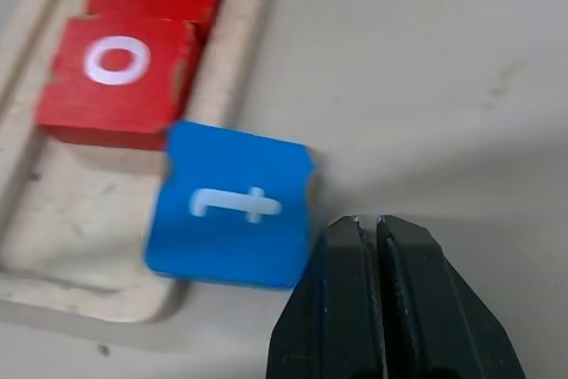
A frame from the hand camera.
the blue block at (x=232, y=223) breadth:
0.032 m.
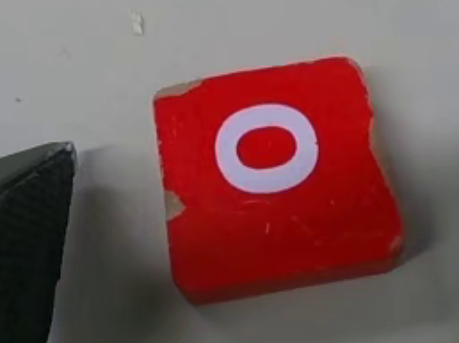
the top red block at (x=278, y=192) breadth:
0.031 m.
